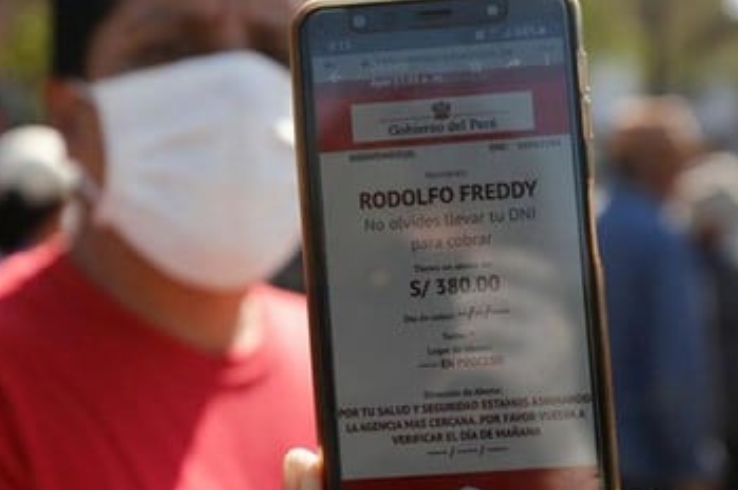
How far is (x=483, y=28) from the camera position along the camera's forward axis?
124 centimetres

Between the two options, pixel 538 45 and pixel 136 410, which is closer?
pixel 538 45

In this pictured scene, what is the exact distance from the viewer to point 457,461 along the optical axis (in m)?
1.19

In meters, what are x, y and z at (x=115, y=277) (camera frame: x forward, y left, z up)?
(2.04, 0.33, -0.04)

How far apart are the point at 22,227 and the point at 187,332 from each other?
11.1 ft

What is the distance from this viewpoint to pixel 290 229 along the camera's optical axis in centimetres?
218

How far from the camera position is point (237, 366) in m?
2.03

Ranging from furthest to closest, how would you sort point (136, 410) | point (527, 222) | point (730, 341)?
point (730, 341)
point (136, 410)
point (527, 222)

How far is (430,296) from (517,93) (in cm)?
18

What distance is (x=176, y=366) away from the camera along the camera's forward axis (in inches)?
76.1

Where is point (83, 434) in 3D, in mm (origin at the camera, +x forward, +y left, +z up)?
(1761, 323, -214)

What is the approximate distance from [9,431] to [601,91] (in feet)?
121

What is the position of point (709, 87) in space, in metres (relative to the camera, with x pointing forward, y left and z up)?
(40.38, -8.61, 3.99)

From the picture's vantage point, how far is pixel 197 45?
6.83 feet

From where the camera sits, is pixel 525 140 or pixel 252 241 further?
pixel 252 241

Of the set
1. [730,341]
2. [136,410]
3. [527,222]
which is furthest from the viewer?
[730,341]

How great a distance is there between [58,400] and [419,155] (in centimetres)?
73

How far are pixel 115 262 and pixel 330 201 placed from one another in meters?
0.92

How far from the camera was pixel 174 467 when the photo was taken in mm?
1809

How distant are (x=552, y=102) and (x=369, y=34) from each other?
0.50ft

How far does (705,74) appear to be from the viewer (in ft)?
112

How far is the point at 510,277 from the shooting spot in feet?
3.84

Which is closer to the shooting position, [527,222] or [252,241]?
[527,222]
